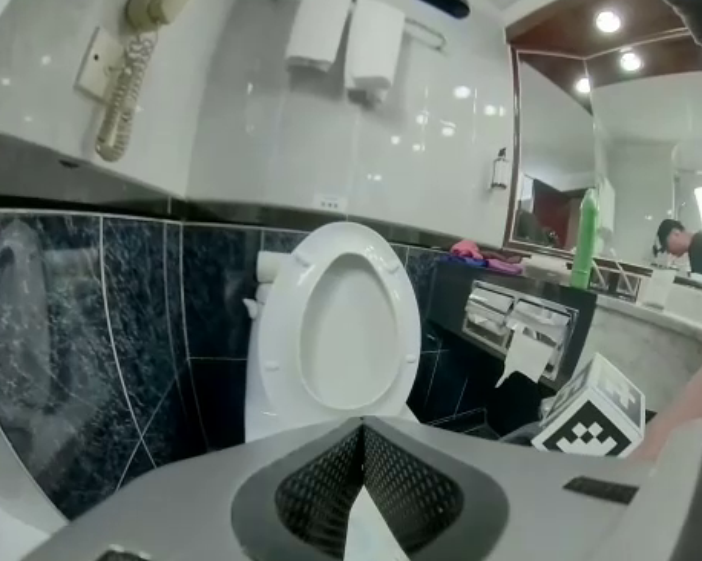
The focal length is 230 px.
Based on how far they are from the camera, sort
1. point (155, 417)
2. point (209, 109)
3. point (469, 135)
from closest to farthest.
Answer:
point (155, 417), point (209, 109), point (469, 135)

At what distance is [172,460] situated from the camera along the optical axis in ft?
1.270

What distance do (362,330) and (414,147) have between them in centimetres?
61.1

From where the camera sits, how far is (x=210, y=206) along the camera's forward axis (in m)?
0.563

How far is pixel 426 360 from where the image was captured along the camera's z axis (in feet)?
2.870

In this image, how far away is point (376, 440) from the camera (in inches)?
3.31

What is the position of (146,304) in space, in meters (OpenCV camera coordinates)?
(-0.416, 0.041, 0.381)

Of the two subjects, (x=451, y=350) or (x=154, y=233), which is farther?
(x=451, y=350)

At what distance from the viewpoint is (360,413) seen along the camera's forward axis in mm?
442

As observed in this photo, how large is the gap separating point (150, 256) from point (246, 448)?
1.672ft

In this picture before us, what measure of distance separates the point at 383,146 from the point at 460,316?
0.581 meters

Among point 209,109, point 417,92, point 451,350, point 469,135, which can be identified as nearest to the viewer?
point 209,109

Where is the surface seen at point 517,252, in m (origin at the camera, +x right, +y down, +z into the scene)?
(0.699, -0.130, 0.848)

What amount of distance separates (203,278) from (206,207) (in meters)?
0.194

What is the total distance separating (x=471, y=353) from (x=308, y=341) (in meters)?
0.831

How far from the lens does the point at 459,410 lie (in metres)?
1.017

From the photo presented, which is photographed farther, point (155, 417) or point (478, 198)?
point (478, 198)

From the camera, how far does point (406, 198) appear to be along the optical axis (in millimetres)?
723

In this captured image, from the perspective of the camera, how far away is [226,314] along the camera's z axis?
24.62 inches

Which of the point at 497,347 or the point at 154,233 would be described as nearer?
the point at 154,233

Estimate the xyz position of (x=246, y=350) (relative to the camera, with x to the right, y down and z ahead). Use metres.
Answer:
(-0.326, 0.212, 0.661)

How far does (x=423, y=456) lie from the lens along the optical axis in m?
0.064

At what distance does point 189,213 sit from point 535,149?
134.7 centimetres
